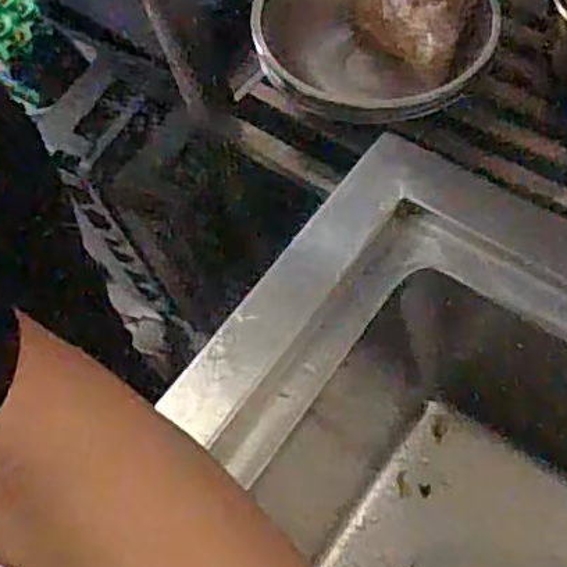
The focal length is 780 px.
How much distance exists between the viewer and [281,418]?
0.526 m

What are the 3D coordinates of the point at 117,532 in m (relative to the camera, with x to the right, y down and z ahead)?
(-0.064, 0.098, 0.338)

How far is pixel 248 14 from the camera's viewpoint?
0.848 m

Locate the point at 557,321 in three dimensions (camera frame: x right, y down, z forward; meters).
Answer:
(0.183, 0.026, 0.508)

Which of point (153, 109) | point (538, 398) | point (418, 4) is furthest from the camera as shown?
point (153, 109)

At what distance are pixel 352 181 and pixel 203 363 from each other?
173 millimetres

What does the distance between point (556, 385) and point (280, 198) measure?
1.254 ft

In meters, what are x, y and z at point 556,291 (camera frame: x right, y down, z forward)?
(0.184, 0.006, 0.511)

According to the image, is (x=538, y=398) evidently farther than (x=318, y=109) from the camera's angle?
No

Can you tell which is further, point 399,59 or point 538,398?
point 399,59

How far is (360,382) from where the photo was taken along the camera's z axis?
2.414 ft

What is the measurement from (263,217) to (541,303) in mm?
475

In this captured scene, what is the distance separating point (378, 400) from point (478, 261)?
23.8 cm

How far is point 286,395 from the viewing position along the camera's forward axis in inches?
20.84

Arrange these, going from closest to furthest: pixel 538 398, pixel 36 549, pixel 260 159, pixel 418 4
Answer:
pixel 36 549 → pixel 538 398 → pixel 418 4 → pixel 260 159

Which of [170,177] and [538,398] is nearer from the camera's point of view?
[538,398]

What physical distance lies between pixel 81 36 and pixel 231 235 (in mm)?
302

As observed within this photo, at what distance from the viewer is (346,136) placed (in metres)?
0.833

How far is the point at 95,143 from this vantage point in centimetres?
104.9

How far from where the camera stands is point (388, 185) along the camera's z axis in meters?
0.565

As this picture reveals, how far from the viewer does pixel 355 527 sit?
745 millimetres

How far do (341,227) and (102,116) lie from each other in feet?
1.850

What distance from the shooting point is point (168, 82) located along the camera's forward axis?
94.9 cm
